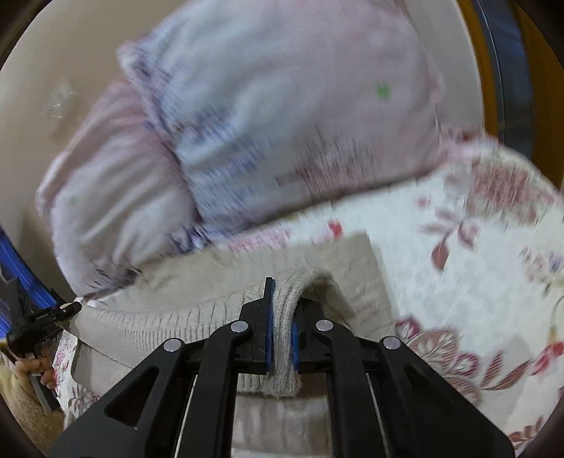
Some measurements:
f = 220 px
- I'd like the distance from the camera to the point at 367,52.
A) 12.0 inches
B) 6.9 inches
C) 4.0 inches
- B) 6.9 inches
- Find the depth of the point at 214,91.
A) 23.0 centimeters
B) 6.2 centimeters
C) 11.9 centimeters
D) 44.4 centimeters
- A) 23.0 centimeters
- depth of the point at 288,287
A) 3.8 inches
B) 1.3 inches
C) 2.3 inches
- A) 3.8 inches
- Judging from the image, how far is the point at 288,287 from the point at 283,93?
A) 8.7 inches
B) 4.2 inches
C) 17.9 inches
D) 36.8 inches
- A) 8.7 inches
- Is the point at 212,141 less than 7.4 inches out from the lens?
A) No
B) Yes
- A) No
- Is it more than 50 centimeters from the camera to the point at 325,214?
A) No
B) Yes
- A) No
